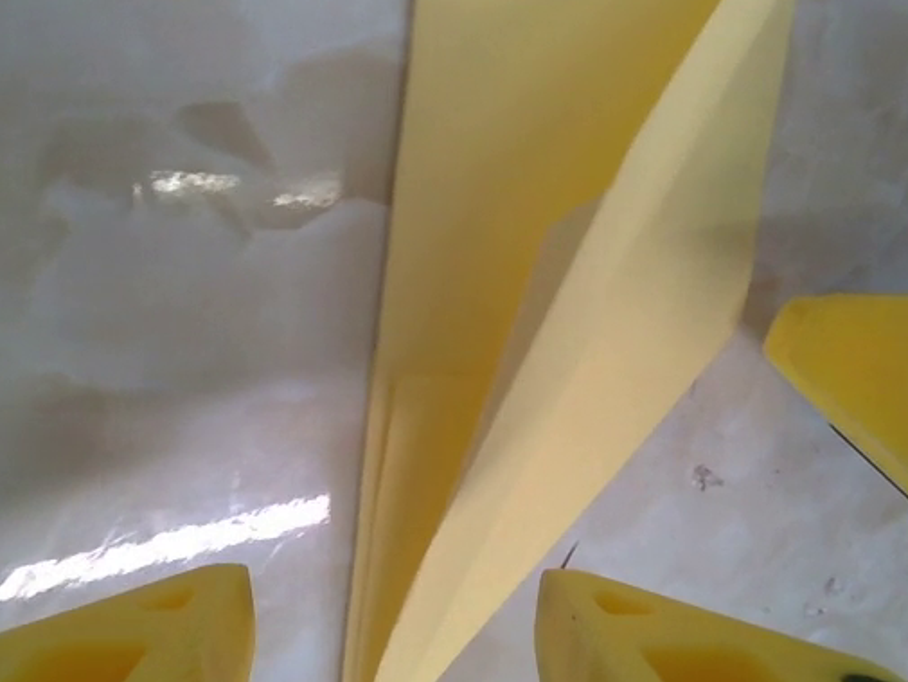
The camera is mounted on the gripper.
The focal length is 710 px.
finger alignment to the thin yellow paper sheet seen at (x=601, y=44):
right: 0.039 meters, up: 0.064 meters
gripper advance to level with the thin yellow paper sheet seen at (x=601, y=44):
0.077 meters
